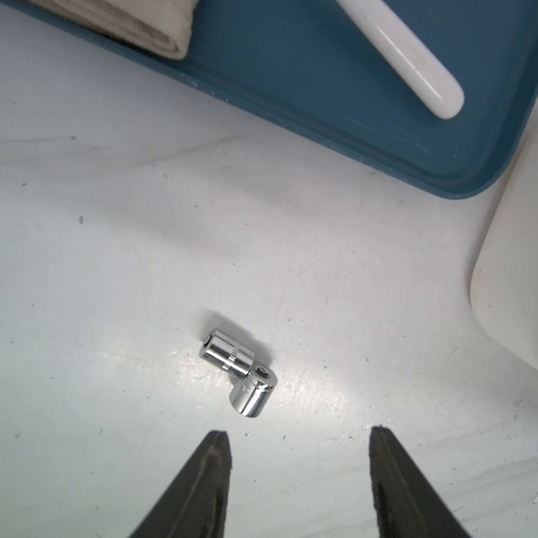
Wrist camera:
the folded cloth at <135, 28> in-plane end effector correction: 0.05 metres to the left; 0.11 metres up
which closer to hand, the sockets at <240, 374> or the dark-blue tray at <311, 83>: The sockets
the folded cloth at <135, 28> ahead of fingertips along the gripper's axis: 0.07 metres
